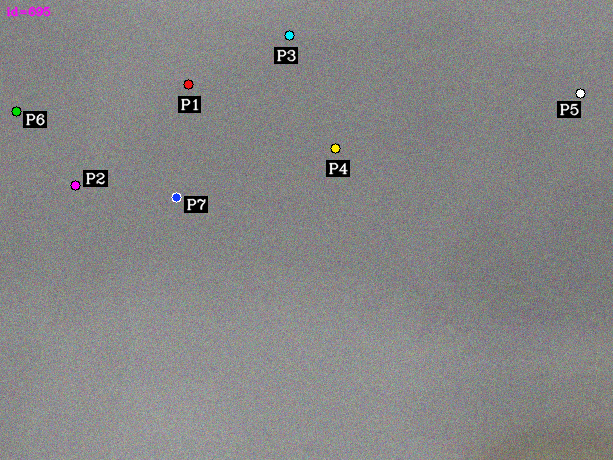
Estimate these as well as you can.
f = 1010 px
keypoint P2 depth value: 31.5 cm.
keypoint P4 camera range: 32.2 cm.
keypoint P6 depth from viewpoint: 30.7 cm.
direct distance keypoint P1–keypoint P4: 4.6 cm.
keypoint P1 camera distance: 31.7 cm.
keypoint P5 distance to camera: 32.6 cm.
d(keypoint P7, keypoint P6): 4.8 cm.
